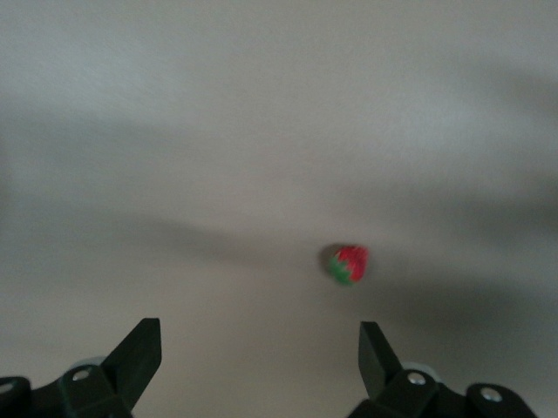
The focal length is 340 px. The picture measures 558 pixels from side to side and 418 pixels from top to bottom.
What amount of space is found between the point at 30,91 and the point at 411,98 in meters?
0.302

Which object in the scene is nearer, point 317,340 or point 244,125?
point 244,125

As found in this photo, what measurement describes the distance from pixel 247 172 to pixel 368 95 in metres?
0.114

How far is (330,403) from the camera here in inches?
12.53

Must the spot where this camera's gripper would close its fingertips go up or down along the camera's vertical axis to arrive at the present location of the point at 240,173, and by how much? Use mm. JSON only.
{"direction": "up", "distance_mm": 94}

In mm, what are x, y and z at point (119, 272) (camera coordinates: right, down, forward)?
(-143, 52, 296)

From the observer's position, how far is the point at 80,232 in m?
0.290

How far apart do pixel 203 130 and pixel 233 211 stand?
0.229ft

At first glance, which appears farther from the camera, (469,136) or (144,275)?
(144,275)

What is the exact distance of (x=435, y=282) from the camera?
11.58 inches

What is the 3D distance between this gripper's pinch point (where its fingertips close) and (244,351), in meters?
0.161

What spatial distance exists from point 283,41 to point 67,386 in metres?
0.250

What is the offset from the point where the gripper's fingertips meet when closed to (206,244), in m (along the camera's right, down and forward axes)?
(-0.054, -0.035, 0.126)

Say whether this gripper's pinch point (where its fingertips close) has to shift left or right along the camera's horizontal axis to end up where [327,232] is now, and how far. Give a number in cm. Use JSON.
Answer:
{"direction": "right", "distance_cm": 4.9}

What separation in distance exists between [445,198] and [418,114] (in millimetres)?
73

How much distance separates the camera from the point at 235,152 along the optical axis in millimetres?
274

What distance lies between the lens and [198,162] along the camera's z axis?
0.907ft

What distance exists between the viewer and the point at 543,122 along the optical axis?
26.6 cm

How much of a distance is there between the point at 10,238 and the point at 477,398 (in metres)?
0.354

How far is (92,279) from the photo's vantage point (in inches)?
11.74

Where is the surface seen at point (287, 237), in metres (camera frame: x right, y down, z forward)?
(0.005, 0.021, 0.288)

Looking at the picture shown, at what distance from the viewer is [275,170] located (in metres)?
0.277

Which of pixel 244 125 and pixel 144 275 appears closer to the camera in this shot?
pixel 244 125

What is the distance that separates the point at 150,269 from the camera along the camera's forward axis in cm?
29.5

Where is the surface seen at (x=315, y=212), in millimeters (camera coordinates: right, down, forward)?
(28, 0, 283)
